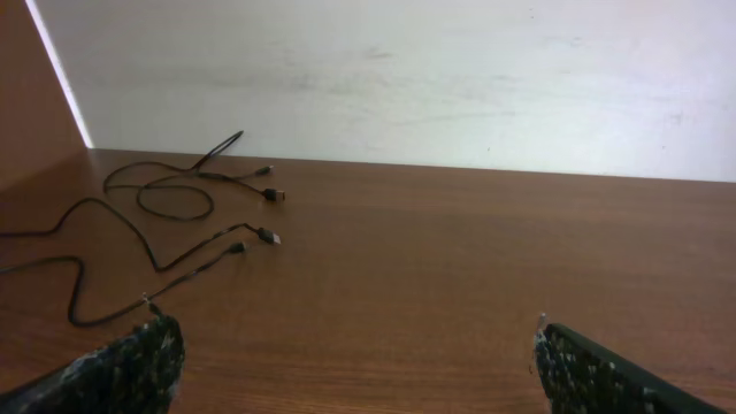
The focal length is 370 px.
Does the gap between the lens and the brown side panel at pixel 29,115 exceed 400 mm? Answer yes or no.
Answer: Yes
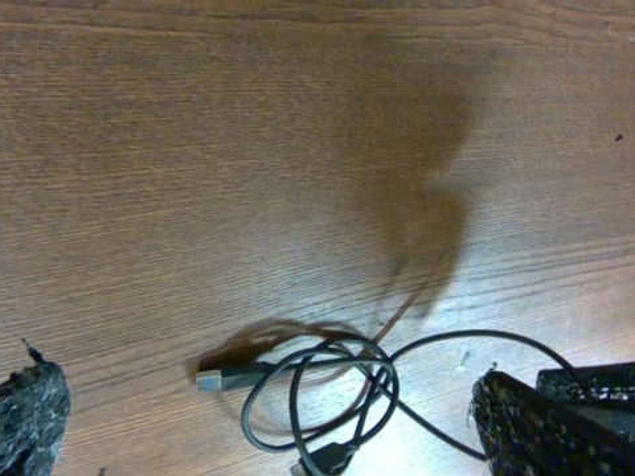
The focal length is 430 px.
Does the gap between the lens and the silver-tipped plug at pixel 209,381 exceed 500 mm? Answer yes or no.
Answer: No
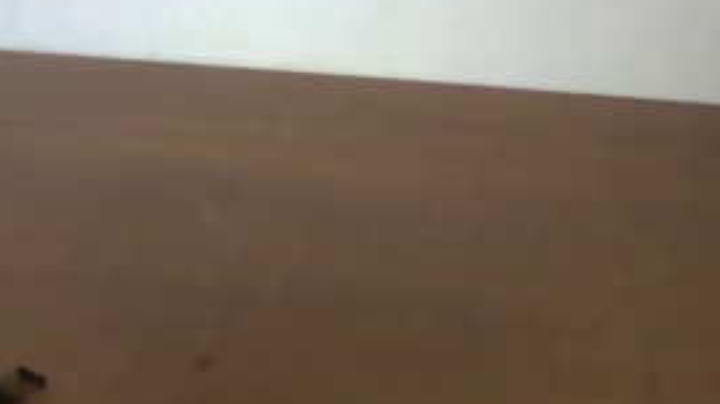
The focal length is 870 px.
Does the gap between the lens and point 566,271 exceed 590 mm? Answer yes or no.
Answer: No
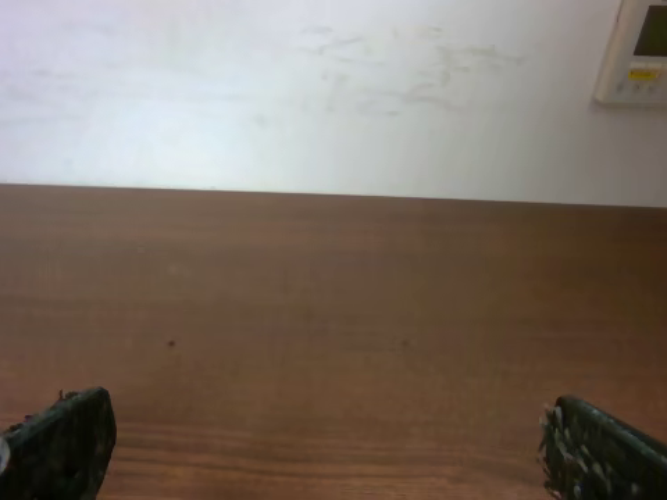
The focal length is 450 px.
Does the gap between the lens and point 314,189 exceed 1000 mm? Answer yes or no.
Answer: No
